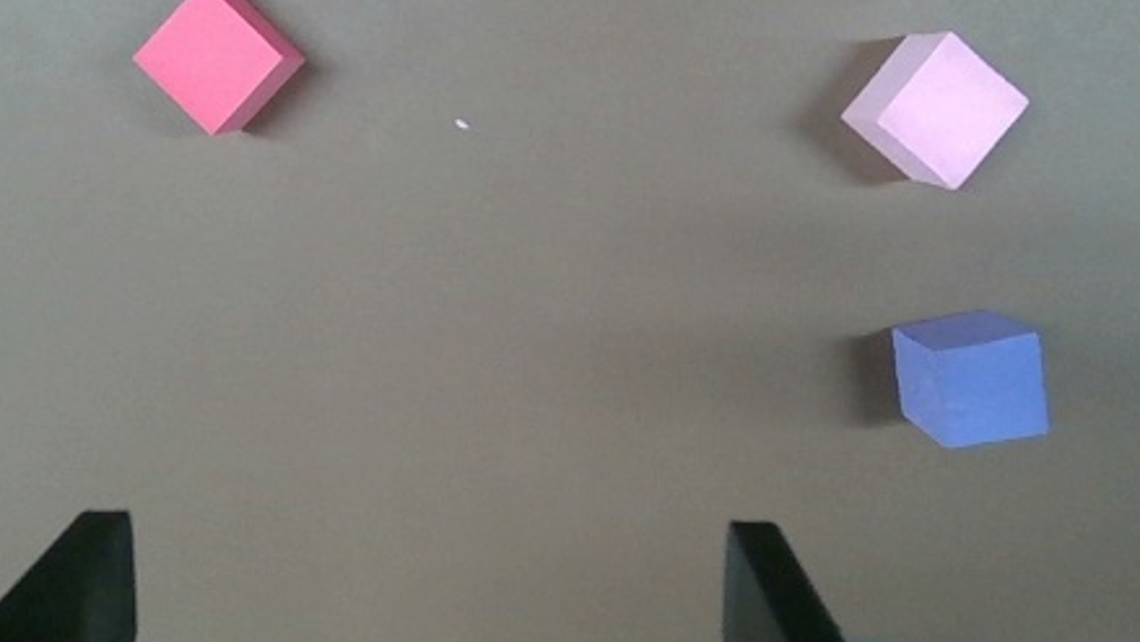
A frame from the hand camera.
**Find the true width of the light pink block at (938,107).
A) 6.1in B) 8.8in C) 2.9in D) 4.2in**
C

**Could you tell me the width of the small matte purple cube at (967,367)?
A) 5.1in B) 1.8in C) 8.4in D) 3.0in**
D

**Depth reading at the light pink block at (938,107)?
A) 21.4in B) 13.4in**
A

